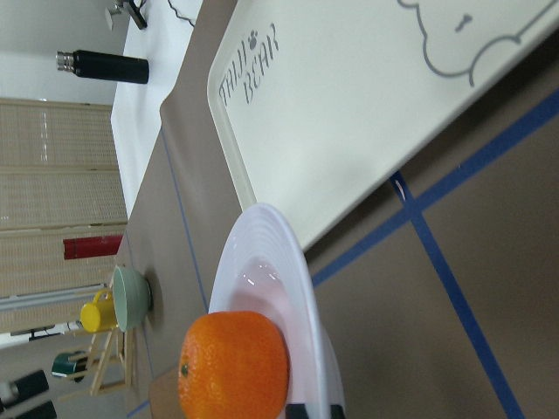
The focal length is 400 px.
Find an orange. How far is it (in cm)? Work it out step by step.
Position in the image: (233, 366)
Edge pixels: (179, 365), (288, 365)
Apparent size = 288 − 179 = 109 px
True size ≈ 5.0 cm
Depth = focal length × true size / apparent size = 400 × 5.0 / 109 = 18.3 cm
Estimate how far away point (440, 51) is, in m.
0.242
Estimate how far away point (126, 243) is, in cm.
103.2
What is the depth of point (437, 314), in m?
0.259
